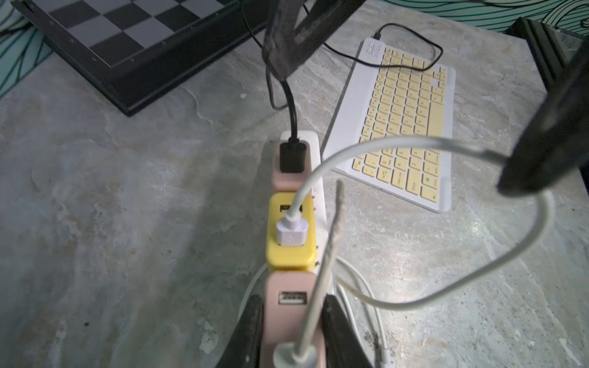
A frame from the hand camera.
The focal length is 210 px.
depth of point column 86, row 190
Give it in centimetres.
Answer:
Estimated at 19.9 cm.
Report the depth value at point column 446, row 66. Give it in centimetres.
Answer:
It's roughly 33.0 cm from the lens.
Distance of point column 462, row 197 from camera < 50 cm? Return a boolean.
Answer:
true
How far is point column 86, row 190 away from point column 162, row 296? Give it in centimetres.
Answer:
The distance is about 12.6 cm.
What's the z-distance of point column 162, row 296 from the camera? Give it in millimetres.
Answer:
About 170 mm from the camera.
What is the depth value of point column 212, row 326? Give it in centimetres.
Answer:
I'd estimate 16.6 cm.
